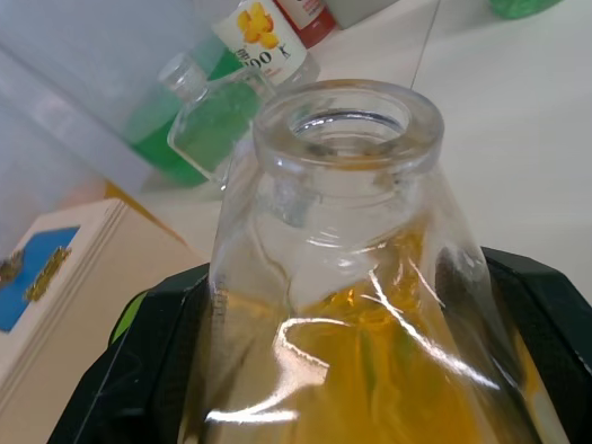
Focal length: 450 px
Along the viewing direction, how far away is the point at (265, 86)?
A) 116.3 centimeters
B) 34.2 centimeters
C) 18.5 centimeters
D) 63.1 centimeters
B
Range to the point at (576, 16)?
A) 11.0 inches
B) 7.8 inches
A
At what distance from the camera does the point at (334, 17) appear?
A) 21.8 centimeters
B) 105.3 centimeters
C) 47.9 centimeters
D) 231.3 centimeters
C
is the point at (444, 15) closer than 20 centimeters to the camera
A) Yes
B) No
B
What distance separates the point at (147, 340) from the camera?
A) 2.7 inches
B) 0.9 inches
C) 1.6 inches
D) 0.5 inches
A
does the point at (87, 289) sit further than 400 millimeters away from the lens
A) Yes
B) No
B
